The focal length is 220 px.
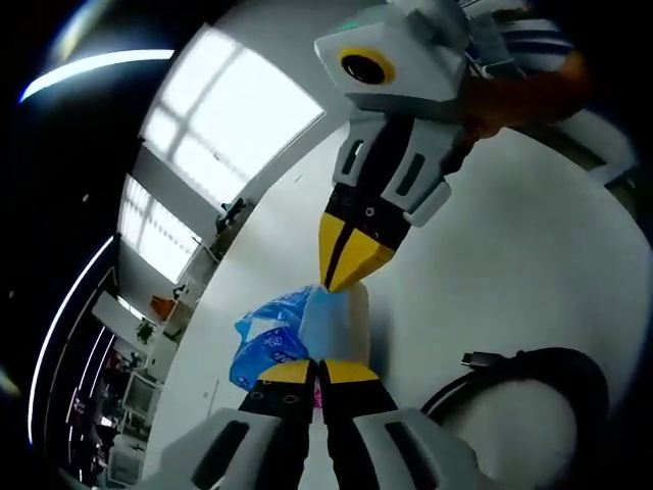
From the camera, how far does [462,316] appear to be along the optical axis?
0.410ft

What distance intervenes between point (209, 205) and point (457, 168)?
2.972 metres

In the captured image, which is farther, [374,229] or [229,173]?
[229,173]

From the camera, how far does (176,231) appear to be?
2974 millimetres

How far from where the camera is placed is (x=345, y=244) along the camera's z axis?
137mm

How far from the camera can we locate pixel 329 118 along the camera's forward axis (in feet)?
5.574

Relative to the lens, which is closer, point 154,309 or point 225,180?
point 225,180

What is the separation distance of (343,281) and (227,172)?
8.560 feet

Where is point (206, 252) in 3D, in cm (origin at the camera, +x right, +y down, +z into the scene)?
(-140.8, -8.7, 236.7)

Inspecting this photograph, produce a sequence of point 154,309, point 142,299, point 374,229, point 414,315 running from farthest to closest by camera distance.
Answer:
point 142,299 > point 154,309 > point 414,315 > point 374,229

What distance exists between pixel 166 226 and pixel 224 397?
12.143 ft

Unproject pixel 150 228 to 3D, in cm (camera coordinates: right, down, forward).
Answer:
(-310.9, -57.2, 296.8)

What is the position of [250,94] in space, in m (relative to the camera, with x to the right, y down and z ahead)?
(-0.705, -1.625, 1.575)

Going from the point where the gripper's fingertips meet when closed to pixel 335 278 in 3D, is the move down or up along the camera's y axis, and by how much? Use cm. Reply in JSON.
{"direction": "up", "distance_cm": 3.9}

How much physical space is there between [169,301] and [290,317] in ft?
11.542

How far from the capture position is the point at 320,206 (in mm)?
473

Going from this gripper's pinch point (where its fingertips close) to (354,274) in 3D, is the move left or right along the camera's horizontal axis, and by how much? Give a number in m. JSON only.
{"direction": "right", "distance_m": 0.022}

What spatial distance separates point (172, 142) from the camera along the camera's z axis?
1.951 metres

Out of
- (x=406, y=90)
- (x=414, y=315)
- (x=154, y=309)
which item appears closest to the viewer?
(x=406, y=90)

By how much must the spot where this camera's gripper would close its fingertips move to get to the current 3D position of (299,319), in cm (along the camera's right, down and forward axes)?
(-1.2, -1.2, 1.2)

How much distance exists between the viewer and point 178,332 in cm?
272.6

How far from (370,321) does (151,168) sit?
346.6 centimetres

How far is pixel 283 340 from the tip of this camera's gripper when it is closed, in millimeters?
24

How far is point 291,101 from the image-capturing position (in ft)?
5.342

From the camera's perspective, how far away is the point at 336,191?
0.453 feet

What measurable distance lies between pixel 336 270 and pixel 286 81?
2.158 m

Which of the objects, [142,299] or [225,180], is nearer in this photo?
[225,180]
